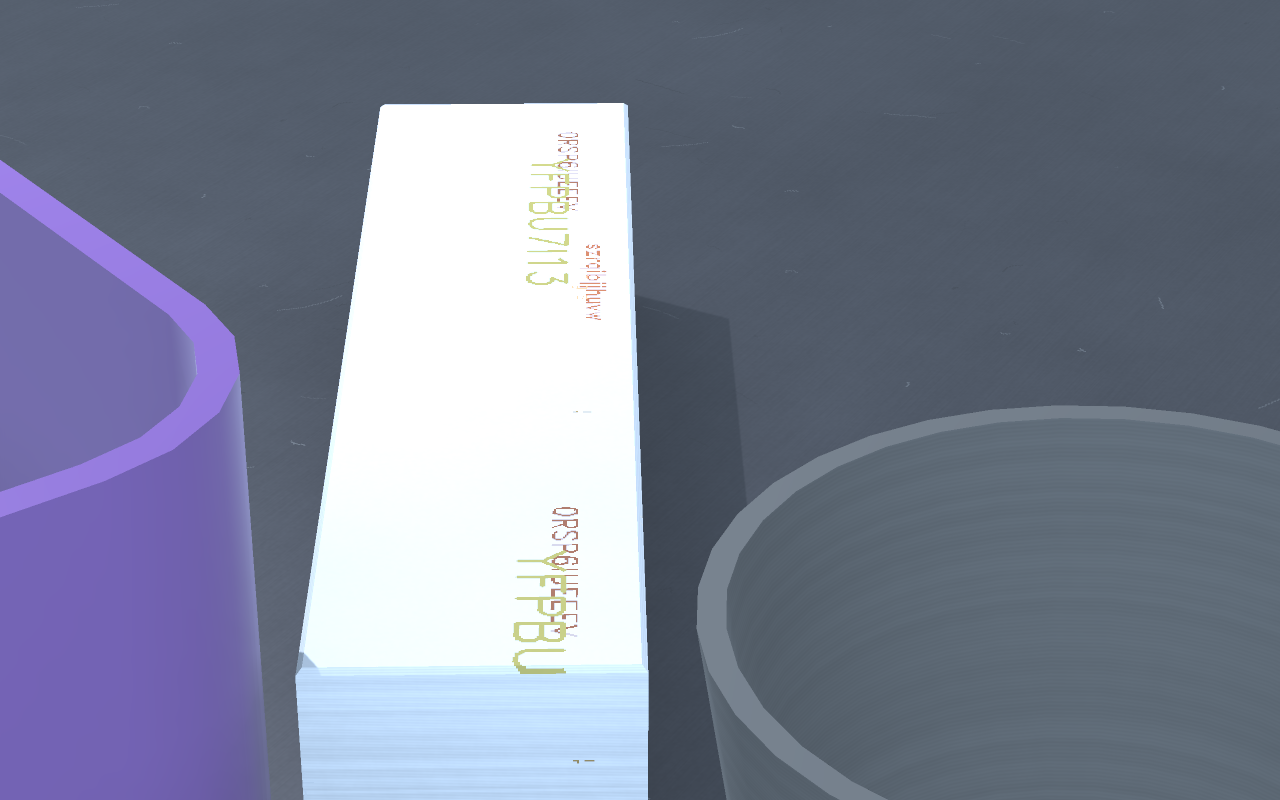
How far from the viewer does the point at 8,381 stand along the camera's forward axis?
425 mm

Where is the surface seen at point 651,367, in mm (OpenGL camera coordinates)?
(2, 6, -528)

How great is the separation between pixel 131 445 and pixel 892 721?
0.09m

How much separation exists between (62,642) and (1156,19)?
0.40 m

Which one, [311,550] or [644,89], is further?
[644,89]

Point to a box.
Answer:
(484,473)

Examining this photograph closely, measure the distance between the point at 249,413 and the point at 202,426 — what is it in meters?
0.17

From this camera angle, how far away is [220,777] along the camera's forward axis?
0.37m

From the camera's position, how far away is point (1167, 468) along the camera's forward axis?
337 mm

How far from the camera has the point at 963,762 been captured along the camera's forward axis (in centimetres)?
34.9

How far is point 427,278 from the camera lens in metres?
0.47

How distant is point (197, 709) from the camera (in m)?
0.36

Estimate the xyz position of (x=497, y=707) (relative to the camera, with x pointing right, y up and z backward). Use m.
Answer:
(-0.018, -0.039, -0.378)

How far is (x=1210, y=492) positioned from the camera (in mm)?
337

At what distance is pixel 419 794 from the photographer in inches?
15.13

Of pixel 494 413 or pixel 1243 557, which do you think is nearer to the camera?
pixel 1243 557

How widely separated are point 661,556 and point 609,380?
0.04 meters

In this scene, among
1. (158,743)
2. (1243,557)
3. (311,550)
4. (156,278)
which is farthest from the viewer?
(311,550)
